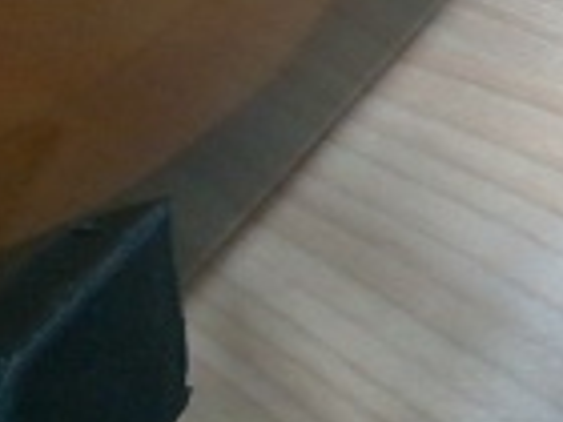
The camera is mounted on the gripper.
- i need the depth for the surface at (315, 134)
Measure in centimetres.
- 15.8 centimetres
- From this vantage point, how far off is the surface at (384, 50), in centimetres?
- 16.2 centimetres
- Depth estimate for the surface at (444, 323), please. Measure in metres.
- 0.131 metres
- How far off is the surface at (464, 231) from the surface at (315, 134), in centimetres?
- 3.4 centimetres
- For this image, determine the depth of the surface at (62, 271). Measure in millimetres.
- 84 millimetres
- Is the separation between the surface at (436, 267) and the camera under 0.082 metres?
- no
